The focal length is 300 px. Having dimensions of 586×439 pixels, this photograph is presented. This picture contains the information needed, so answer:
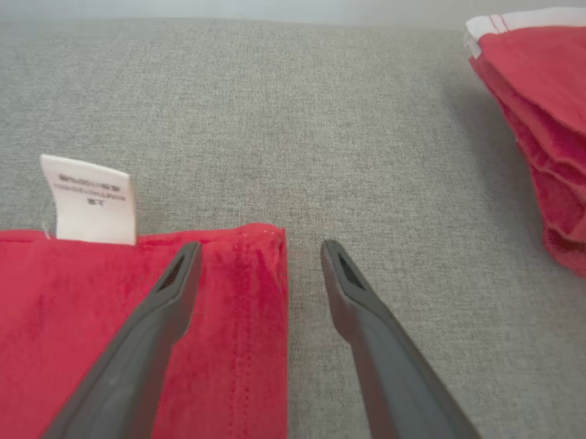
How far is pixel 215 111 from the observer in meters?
0.171

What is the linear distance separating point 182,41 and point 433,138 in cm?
17.4

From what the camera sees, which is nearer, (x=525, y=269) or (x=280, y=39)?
(x=525, y=269)

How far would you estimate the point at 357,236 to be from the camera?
0.138 m

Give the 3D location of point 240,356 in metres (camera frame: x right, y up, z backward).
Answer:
(-0.019, -0.050, -0.104)

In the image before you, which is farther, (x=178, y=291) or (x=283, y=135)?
(x=283, y=135)

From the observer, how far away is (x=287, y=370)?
0.350ft

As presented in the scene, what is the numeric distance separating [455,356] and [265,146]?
128 millimetres

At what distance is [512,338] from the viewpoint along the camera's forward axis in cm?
12.4

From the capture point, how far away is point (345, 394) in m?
0.106

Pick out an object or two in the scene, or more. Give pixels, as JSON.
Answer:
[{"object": "white label", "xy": [88, 197]}]

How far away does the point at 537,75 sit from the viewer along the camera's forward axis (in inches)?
5.55

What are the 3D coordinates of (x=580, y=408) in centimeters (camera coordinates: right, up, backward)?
(11.4, -7.5, -11.5)

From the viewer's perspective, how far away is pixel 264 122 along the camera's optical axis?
169 mm

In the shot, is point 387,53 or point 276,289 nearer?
point 276,289

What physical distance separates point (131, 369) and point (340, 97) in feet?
0.578

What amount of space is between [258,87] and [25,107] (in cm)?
13.4

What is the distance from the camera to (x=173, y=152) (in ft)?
0.497
